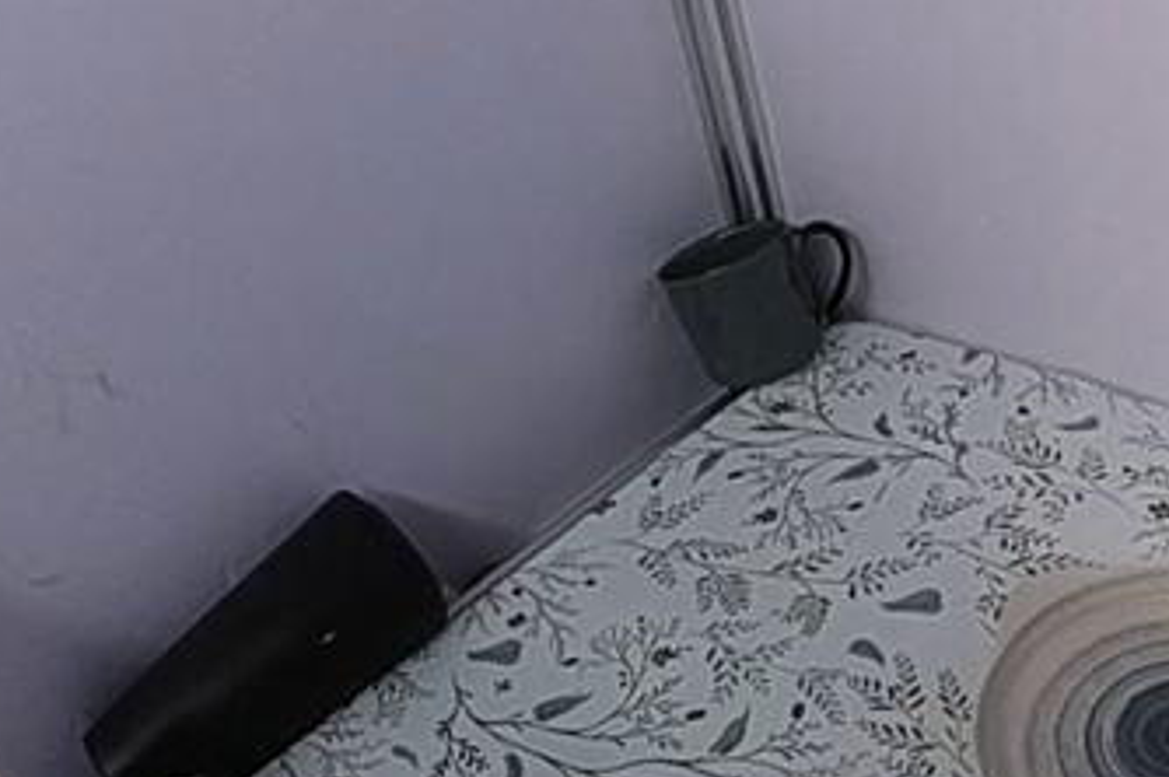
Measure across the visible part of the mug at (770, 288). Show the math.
Real size ≈ 10.4 cm
Edges: (739, 225), (807, 362)
Apparent size = √((807 - 739)² + (362 - 225)²) = 153 px
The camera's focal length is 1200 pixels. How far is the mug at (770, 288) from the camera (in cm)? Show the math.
Depth = focal length · real size / apparent size = 1200 · 10.4 / 153 = 81.6 cm
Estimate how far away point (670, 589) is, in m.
0.649
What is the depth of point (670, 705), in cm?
58.0
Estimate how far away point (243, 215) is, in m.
0.594
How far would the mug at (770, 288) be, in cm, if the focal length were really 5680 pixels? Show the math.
Depth = focal length · real size / apparent size = 5680 · 10.4 / 153 = 386.1 cm
